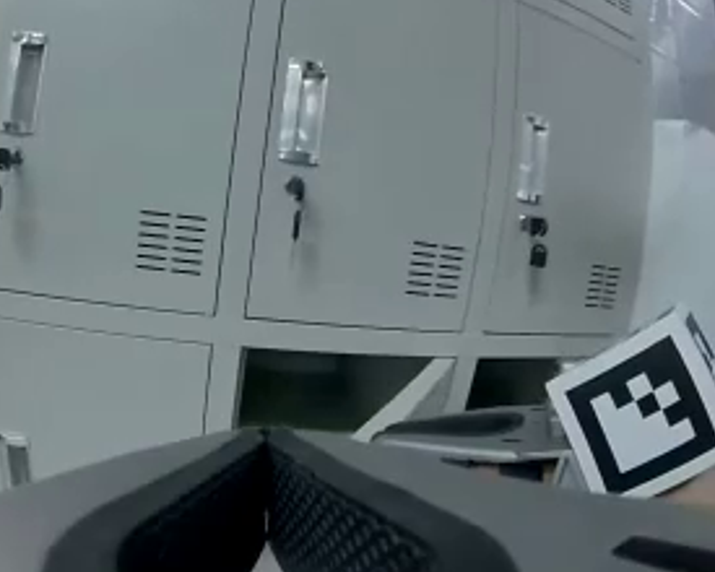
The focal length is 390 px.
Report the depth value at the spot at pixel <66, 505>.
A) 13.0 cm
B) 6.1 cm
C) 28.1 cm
B
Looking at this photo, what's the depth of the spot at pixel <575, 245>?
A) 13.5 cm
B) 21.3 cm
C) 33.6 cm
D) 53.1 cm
D
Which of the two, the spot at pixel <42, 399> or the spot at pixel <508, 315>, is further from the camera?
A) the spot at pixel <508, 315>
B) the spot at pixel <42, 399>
A
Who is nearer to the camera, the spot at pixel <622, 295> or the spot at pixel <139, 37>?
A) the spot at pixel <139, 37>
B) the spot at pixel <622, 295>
A
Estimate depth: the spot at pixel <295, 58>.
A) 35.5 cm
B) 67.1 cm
A
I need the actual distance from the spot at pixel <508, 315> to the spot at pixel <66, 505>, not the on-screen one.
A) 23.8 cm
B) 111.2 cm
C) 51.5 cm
C
